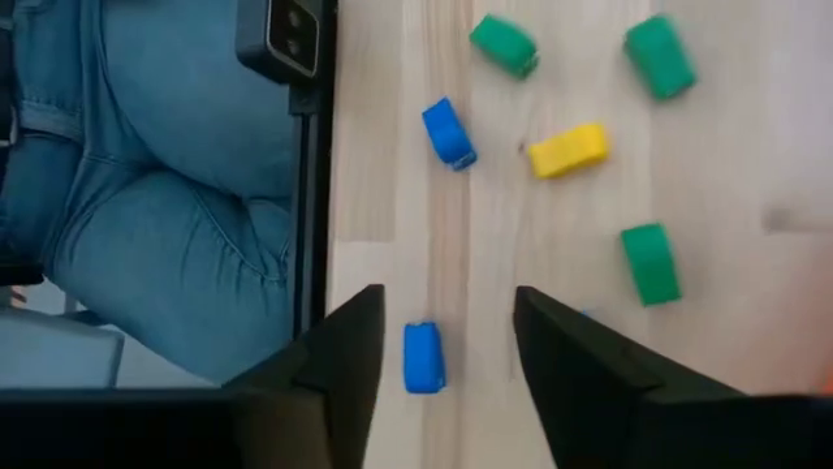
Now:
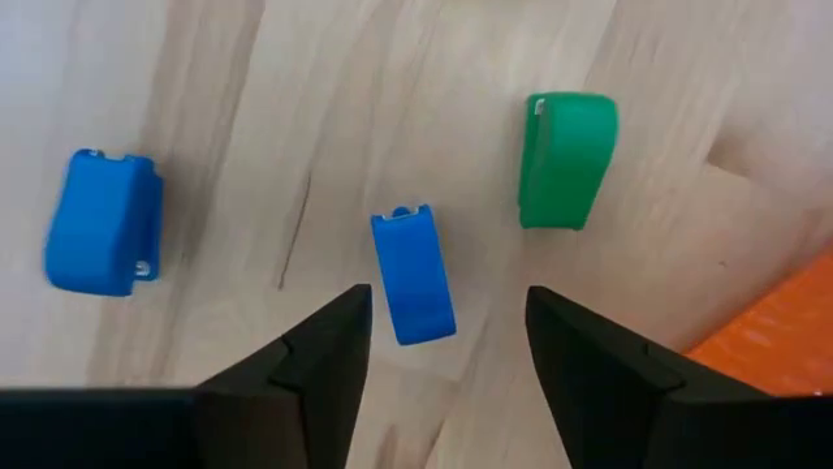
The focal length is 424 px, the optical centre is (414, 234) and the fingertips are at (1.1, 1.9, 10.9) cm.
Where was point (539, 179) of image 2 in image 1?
[637, 277]
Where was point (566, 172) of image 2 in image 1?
[650, 269]
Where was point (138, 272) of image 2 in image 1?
[438, 384]
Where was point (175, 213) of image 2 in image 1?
[449, 347]
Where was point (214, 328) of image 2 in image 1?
[481, 410]
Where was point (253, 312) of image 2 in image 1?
[499, 395]
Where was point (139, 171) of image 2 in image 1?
[431, 330]
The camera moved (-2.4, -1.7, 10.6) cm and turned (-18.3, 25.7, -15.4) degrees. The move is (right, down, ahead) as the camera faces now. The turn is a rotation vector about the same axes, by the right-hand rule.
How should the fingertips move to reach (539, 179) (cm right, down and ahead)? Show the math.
Match in image 1: (637, 277)
Lens distortion: small
Corrected for the turn = (637, 277) rotated by (18.3, -25.7, 15.4) degrees = (431, 170)
Disparity in x = 431 - 539 = -108 px
Pixels from centre = 431 - 414 = 17 px
Depth = (focal length · move right - pixels from centre · move ahead) / disparity = (424 · (-2.4) - 17 · 10.6) / (-108) = (-1017.6 - 180.2) / (-108) = -1197.8 / (-108) = 11.1 cm
Right of the camera = (x - centre x) · depth / focal length = (539 - 414) · 11.1 / 424 = 3.3 cm
Down from the camera = (y - centre y) · depth / focal length = (179 - 234) · 11.1 / 424 = -1.4 cm
Offset = (right, down, depth) - fingertips = (3.3, -1.4, 11.1) - (1.1, 1.9, 10.9) = (2.2, -3.3, 0.2) cm
Between the fingers? no
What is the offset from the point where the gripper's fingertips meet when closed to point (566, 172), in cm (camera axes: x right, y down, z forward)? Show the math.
Match in image 1: (650, 269)
Lens distortion: small
Corrected for the turn = (650, 269) rotated by (18.3, -25.7, 15.4) degrees = (443, 166)
Disparity in x = 443 - 566 = -123 px
Pixels from centre = 443 - 414 = 29 px
Depth = (focal length · move right - pixels from centre · move ahead) / disparity = (424 · (-2.4) - 29 · 10.6) / (-123) = (-1017.6 - 307.4) / (-123) = -1325 / (-123) = 10.8 cm
Right of the camera = (x - centre x) · depth / focal length = (566 - 414) · 10.8 / 424 = 3.9 cm
Down from the camera = (y - centre y) · depth / focal length = (172 - 234) · 10.8 / 424 = -1.6 cm
Offset = (right, down, depth) - fingertips = (3.9, -1.6, 10.8) - (1.1, 1.9, 10.9) = (2.8, -3.5, -0.1) cm
Between the fingers? no
